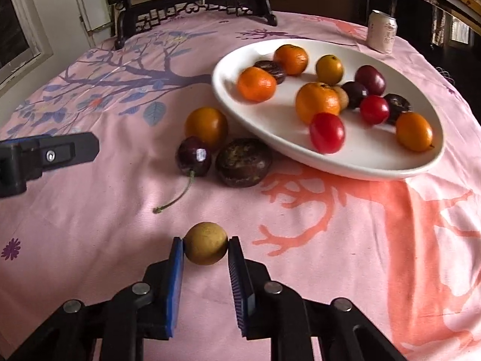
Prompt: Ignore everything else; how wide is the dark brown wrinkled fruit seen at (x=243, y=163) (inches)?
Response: About 1.6 inches, judging by the image.

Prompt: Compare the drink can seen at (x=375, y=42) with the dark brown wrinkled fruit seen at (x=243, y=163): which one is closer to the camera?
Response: The dark brown wrinkled fruit, it seems.

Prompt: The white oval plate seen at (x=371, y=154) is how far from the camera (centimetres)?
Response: Its depth is about 16.2 centimetres.

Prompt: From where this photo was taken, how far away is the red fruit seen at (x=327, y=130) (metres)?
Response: Estimated at 0.150 metres.

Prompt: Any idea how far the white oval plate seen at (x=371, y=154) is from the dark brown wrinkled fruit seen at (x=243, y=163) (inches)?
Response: I'd say 4.6 inches.

